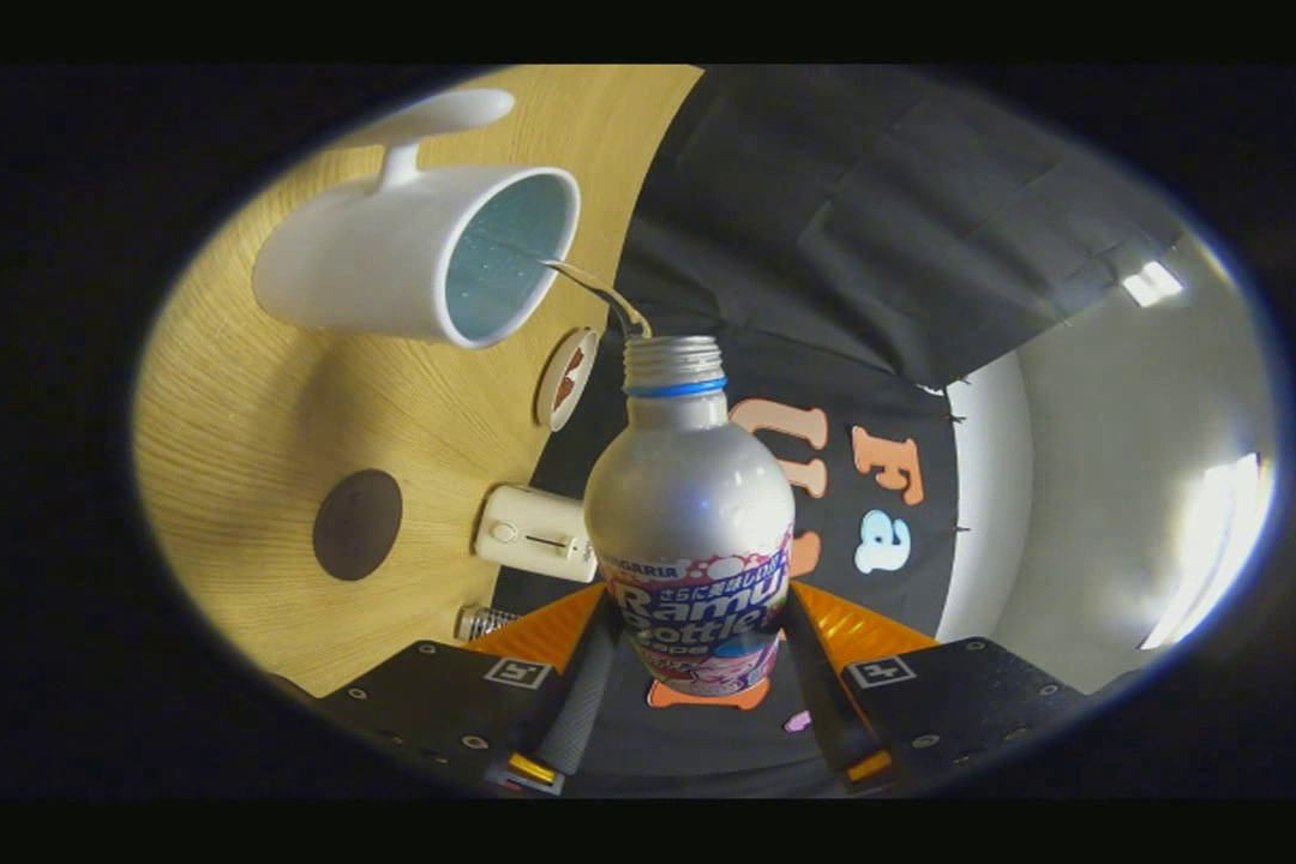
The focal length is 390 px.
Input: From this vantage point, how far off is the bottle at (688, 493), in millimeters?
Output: 96 millimeters
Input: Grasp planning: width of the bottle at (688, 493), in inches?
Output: 2.3 inches
